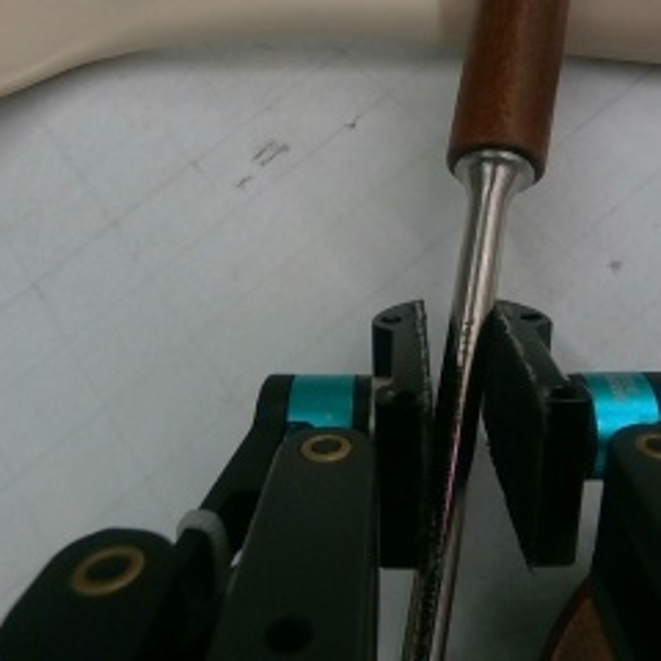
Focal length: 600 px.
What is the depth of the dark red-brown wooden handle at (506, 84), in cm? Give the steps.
Physical size ≈ 1.5 cm
Edge pixels: (463, 77), (555, 92)
Apparent size = √((555 − 463)² + (92 − 77)²) = 93 px
Distance = focal length × physical size / apparent size = 600 × 1.5 / 93 = 9.7 cm
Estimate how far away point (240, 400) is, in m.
0.124
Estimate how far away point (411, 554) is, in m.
0.080
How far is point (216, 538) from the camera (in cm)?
6.4
